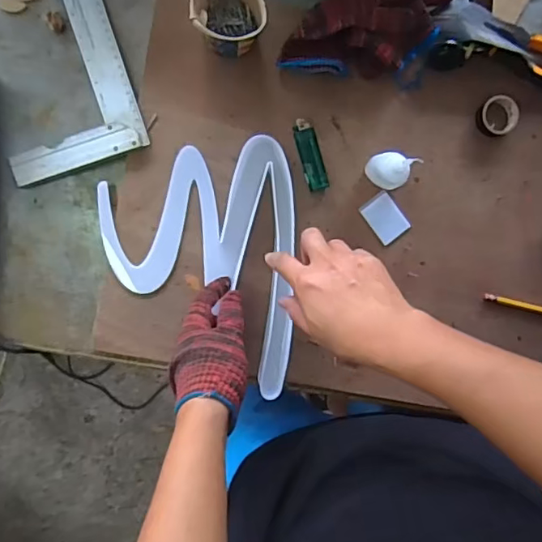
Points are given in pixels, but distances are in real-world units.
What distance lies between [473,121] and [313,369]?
0.348 meters

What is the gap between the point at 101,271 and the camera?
613 mm

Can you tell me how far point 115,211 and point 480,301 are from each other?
0.438 metres

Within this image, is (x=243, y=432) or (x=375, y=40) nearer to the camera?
(x=375, y=40)

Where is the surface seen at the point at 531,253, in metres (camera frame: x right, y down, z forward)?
(0.317, -0.020, 0.631)

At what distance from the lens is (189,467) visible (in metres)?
0.433

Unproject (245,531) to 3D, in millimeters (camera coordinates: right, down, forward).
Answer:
(-23, 253, 516)

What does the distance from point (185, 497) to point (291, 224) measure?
29.2 cm

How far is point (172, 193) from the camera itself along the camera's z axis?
0.600 meters

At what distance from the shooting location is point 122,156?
0.610 metres

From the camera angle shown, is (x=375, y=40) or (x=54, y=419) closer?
(x=375, y=40)

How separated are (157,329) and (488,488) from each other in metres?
0.372

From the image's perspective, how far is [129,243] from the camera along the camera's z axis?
598 millimetres

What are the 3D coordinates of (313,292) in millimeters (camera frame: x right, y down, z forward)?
(39, 19, 465)

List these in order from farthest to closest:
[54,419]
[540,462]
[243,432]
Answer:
[54,419], [243,432], [540,462]

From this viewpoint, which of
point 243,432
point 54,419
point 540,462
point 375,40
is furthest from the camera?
point 54,419

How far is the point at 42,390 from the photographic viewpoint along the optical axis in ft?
4.376

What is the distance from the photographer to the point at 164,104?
59.5cm

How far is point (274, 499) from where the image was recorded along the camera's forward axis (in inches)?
21.10

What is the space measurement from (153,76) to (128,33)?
5.6cm

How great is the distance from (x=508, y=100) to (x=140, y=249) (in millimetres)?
454

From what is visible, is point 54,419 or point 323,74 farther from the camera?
point 54,419

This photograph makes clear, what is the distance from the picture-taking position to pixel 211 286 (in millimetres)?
582
